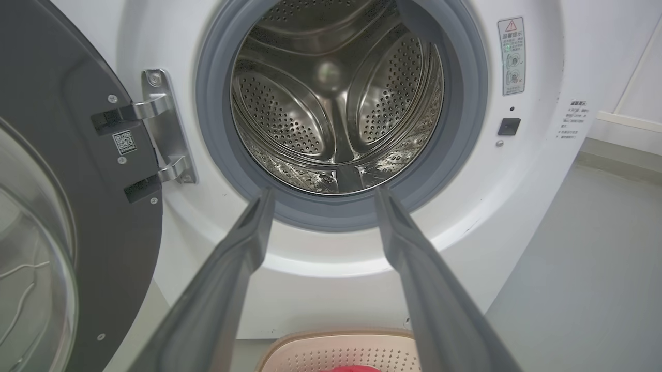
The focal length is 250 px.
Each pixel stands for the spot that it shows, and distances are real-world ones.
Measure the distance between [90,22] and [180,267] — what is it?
34.1 cm

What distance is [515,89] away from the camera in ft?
0.969

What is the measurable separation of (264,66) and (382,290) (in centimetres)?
56.2

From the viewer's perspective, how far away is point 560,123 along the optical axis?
0.297 m

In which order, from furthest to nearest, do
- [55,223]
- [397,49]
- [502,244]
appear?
1. [397,49]
2. [502,244]
3. [55,223]

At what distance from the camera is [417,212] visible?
38.6 cm

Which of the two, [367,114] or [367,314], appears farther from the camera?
[367,114]

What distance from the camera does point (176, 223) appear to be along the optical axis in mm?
360

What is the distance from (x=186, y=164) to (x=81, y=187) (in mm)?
116

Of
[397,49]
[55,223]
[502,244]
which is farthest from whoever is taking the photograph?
[397,49]

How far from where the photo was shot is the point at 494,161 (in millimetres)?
344

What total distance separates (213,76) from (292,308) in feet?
1.339

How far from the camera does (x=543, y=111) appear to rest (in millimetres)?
299

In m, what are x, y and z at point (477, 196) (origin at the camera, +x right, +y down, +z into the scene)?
(0.215, 0.026, 0.373)

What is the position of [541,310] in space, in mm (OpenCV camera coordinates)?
(522, 325, 612)

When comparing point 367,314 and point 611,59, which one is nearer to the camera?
point 611,59

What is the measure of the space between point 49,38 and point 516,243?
595 mm

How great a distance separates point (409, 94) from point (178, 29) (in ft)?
1.866

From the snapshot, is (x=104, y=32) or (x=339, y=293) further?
(x=339, y=293)

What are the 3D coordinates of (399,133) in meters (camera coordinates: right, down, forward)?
(0.194, -0.126, 0.714)

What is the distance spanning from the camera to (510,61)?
10.97 inches

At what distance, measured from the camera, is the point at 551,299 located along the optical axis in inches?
25.01

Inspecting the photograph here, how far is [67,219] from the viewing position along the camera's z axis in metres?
0.218
